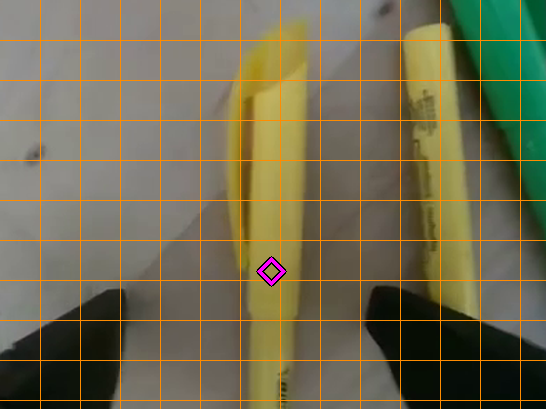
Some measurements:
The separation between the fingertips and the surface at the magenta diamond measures 2.1 centimeters.
